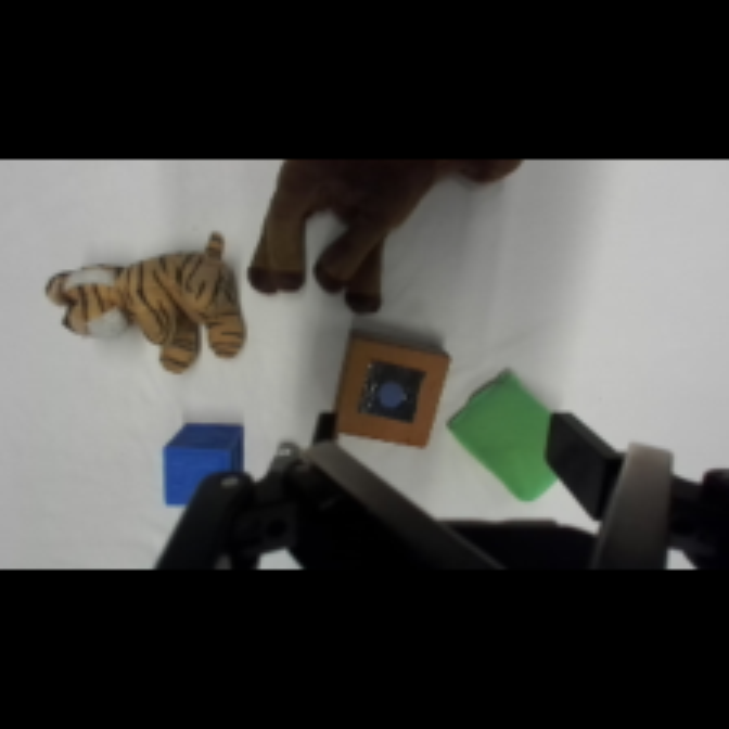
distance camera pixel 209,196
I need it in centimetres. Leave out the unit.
33.5
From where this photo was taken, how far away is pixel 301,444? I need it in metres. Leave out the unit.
0.391
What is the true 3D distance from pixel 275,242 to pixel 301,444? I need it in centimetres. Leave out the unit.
19.4
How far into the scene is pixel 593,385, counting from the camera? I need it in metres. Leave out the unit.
0.396
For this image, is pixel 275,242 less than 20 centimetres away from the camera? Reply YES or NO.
NO
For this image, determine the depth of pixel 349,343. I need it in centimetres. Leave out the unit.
35.0
